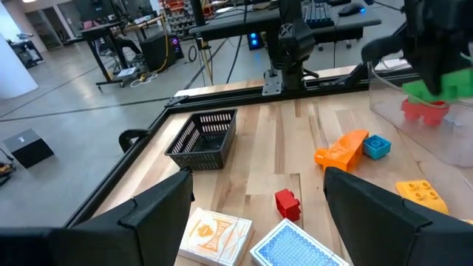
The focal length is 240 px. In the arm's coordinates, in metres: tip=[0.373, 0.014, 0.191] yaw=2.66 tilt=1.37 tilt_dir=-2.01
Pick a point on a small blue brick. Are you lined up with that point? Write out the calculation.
Small blue brick: pixel (377, 146)
Where the gripper would land if lowered vertically: below the image
Error right in the image ≈ 0.175 m
Error up in the image ≈ 0.231 m
Image right, in the arm's axes = (cos(yaw), sin(yaw)) = (cos(2.66), sin(2.66)) = (-0.886, 0.463)
Image up, in the arm's axes = (-sin(yaw), cos(yaw)) = (-0.463, -0.886)
Move = error right × image right + error up × image up = 0.175 × (-0.886, 0.463) + 0.231 × (-0.463, -0.886) = (-0.262, -0.124) m
New position = tip + move = (0.373, 0.014) + (-0.262, -0.124) = (0.111, -0.110) m
Length of the move = √((-0.262)² + (-0.124)²) = 0.290 m
Lined up (within 0.02 m)? 0.290 ≥ 0.02, so no
